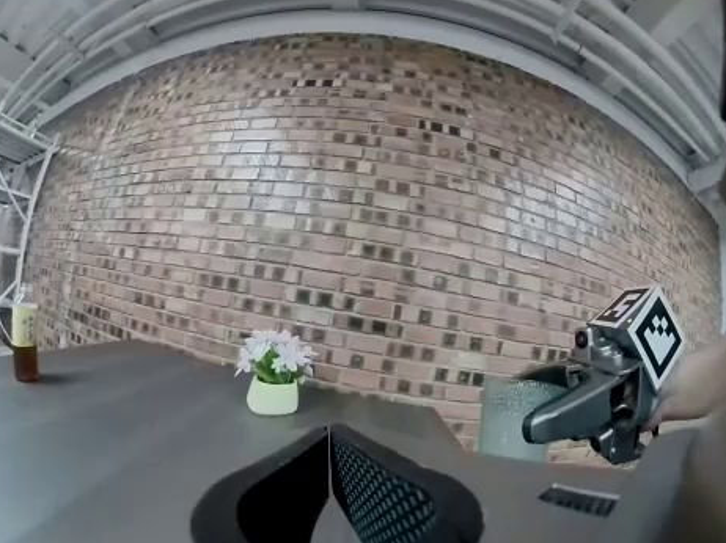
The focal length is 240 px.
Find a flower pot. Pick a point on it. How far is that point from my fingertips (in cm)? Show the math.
Where the fingertips would meet: at (350, 413), depth ≈ 11.0 cm
Flower pot: at (272, 394), depth ≈ 52.0 cm
Forward = object depth - fingertip depth = 52.0 - 11.0 = 41.0 cm
Right of the fingertips ≈ -14.9 cm
Down from the fingertips ≈ 15.6 cm
Straight-line distance = √(forward² + right² + down²) = √(41.0² + (-14.9)² + 15.6²) = 46.3 cm
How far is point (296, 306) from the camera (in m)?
0.767
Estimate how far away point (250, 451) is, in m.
0.372
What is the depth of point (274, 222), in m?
0.776
